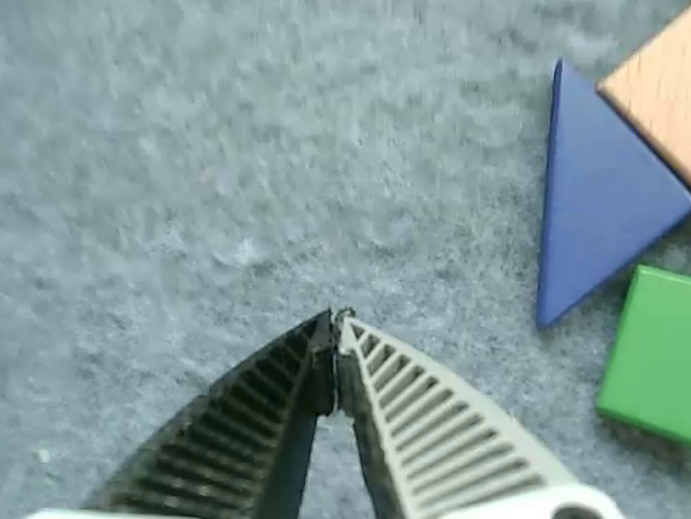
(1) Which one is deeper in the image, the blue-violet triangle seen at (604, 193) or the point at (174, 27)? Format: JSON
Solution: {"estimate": "point at (174, 27)"}
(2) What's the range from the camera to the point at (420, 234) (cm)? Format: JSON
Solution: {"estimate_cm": 16.2}
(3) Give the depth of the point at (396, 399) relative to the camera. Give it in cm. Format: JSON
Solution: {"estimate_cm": 10.1}
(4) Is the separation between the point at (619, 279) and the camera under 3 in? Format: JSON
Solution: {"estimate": false}
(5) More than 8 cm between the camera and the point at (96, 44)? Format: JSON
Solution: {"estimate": true}
